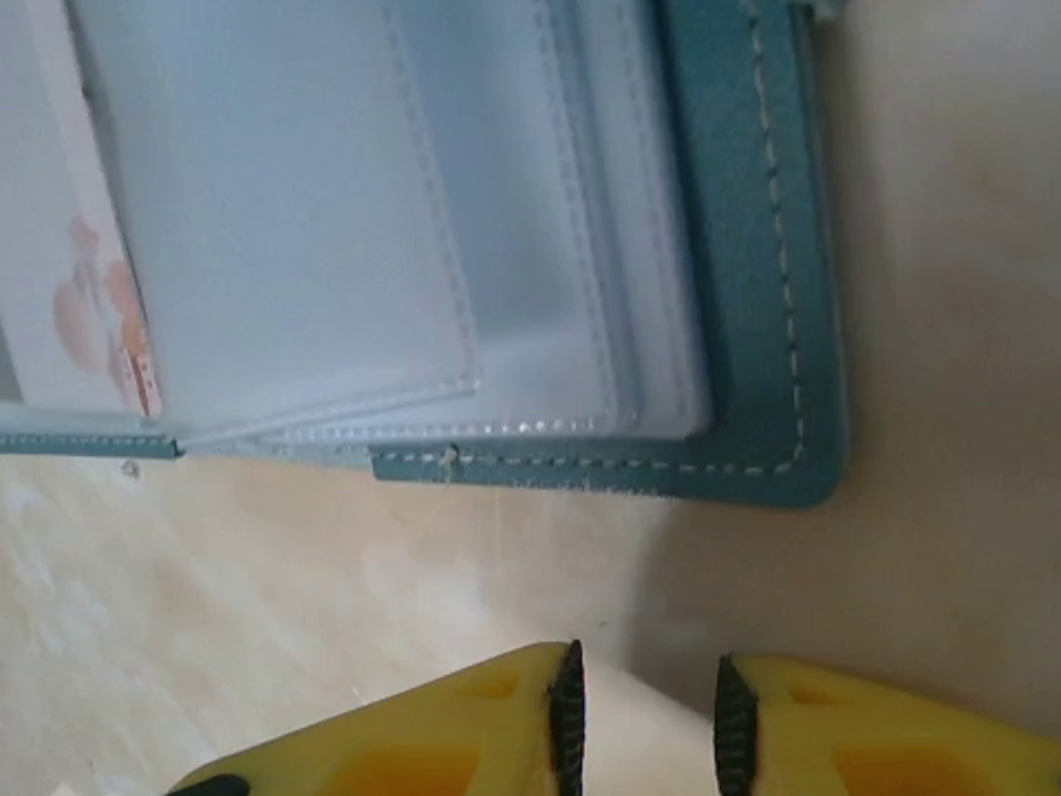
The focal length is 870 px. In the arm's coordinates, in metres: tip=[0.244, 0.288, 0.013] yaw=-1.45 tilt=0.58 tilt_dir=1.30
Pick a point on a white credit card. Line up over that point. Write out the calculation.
White credit card: at (58, 298)
Where the gripper would land: (672, 671)
Offset right in the picture ~ -0.091 m
Offset up in the picture ~ 0.035 m
Picture right, in the arm's axes = (cos(yaw), sin(yaw)) = (cos(-1.45), sin(-1.45)) = (0.121, -0.993)
Picture up, in the arm's axes = (-sin(yaw), cos(yaw)) = (0.993, 0.121)
Move = offset right * picture right + offset up * picture up = -0.091 * (0.121, -0.993) + 0.035 * (0.993, 0.121) = (0.024, 0.095) m
Goal = tip + move = (0.244, 0.288) + (0.024, 0.095) = (0.268, 0.383) m
Length of the move = sqrt(0.024**2 + 0.095**2) = 0.098 m
Lined up already (within 0.02 m)? 0.098 >= 0.02, so no
